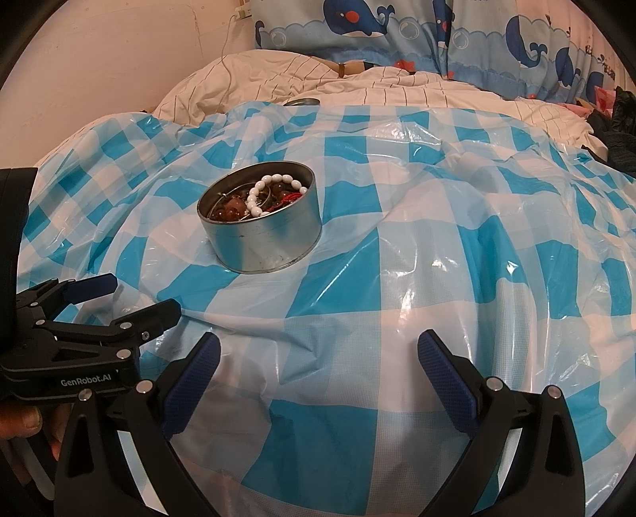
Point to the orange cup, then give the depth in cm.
This image doesn't seem to have an orange cup in it.
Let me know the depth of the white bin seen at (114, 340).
This image doesn't seem to have a white bin in it.
